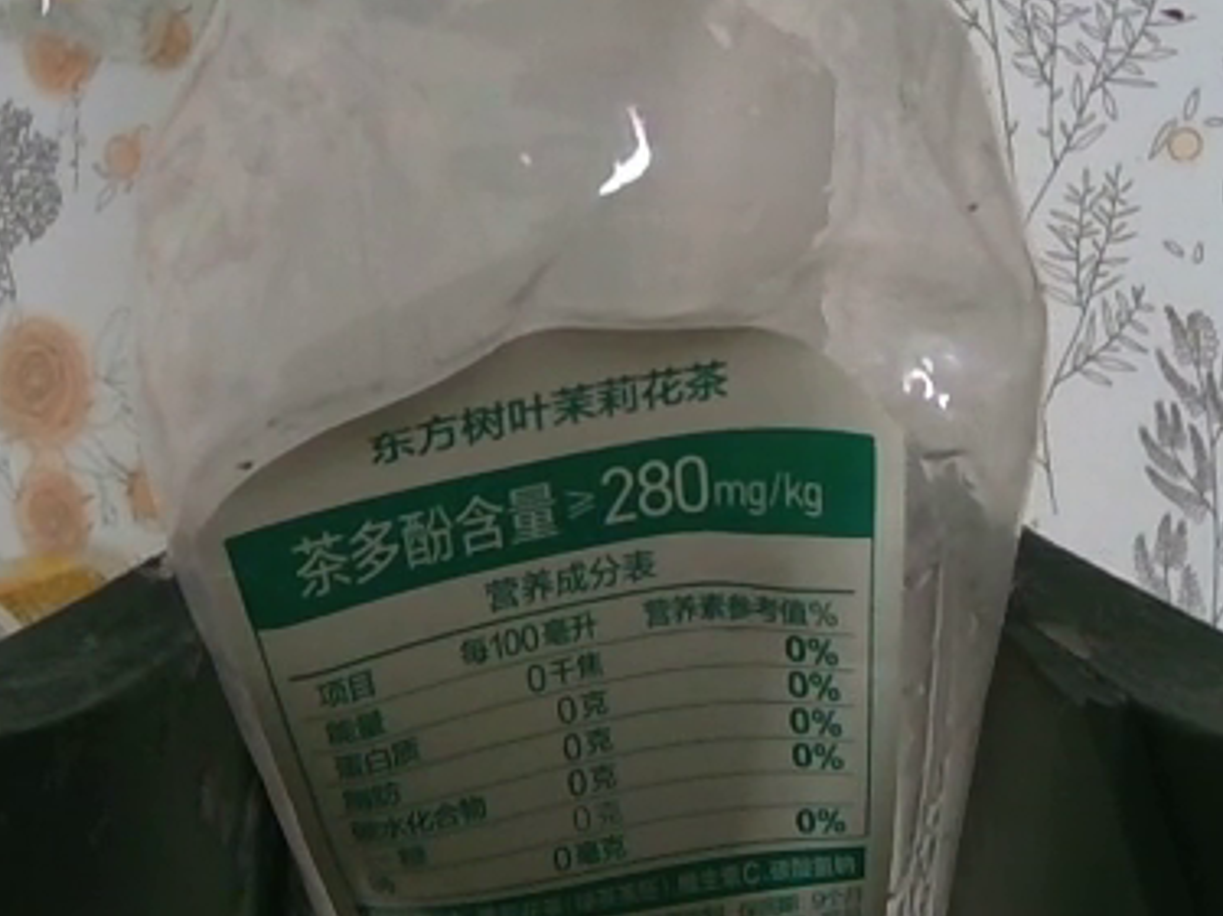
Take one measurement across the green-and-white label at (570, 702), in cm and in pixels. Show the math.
Physical size: about 4.2 cm
Endpoints: (275, 702), (895, 702)
Size in the image = 895 - 275 = 620 px
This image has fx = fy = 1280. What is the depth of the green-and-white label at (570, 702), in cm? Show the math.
Depth = focal length * physical size / size in the image = 1280 * 4.2 / 620 = 8.7 cm
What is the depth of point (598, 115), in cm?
7.1
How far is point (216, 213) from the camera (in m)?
0.08
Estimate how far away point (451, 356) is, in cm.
7.3
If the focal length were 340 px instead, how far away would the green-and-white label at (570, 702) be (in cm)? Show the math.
Depth = focal length * physical size / size in the image = 340 * 4.2 / 620 = 2.3 cm
